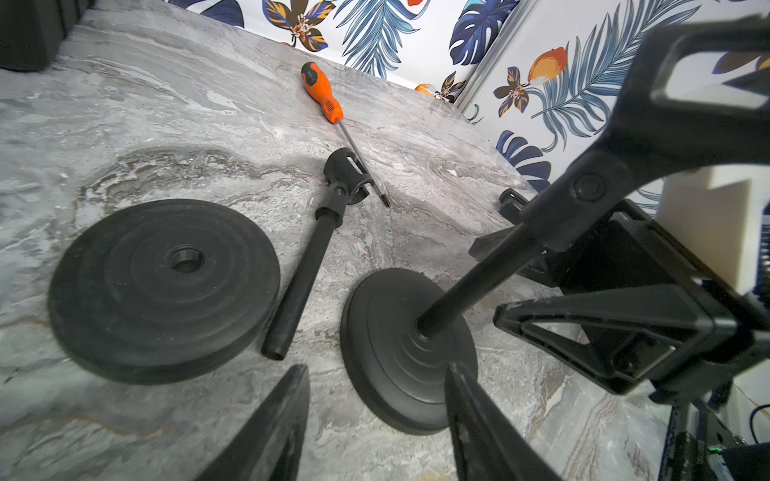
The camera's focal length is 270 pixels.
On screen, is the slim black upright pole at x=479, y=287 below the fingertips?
No
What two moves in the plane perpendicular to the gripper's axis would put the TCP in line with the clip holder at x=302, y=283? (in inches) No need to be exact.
Left 2in, then down 1in
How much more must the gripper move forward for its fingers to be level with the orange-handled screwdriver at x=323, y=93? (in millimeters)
351mm
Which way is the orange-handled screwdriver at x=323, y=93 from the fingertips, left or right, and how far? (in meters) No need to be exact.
Left 0.08m
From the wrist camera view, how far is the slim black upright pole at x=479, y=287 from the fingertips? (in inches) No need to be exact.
3in
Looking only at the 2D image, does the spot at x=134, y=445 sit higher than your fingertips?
No
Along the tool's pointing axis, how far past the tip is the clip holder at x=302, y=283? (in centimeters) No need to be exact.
9cm
